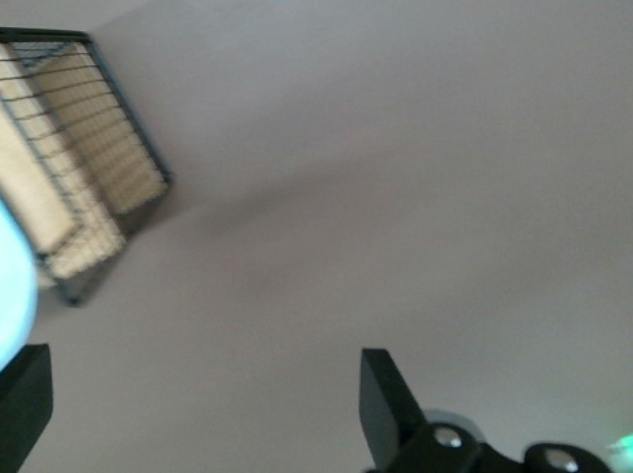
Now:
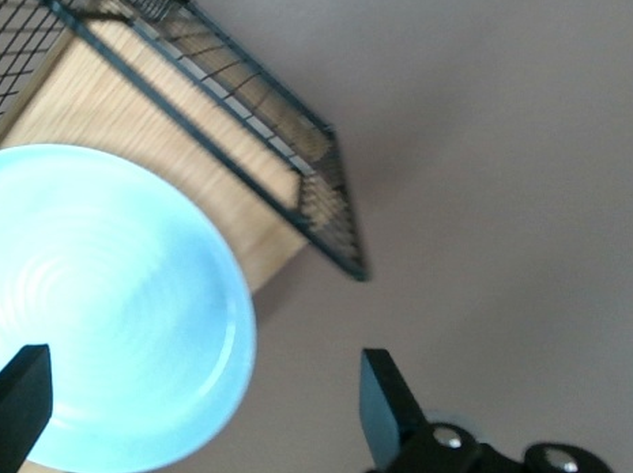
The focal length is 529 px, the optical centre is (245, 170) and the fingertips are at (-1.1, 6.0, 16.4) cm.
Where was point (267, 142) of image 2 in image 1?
[65, 196]
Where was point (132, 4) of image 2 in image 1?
[17, 58]
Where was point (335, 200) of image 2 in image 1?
[108, 243]
